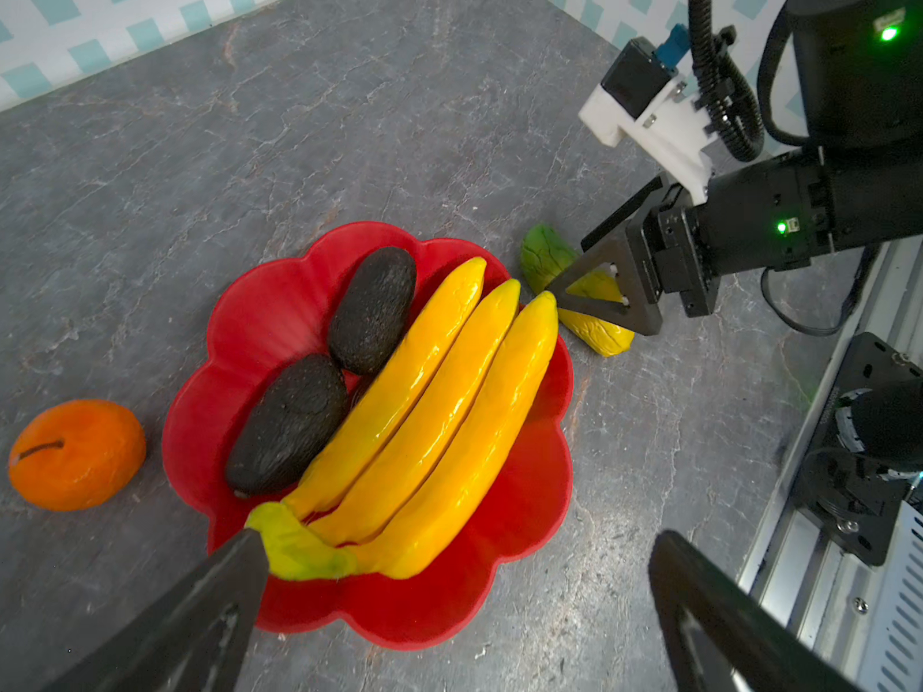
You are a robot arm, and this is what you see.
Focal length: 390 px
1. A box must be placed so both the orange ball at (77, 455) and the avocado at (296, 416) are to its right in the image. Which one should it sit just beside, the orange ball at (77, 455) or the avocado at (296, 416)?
the orange ball
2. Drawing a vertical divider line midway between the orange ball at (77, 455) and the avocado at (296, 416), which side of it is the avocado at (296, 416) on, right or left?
right
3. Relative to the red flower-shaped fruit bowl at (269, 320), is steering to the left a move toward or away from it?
toward
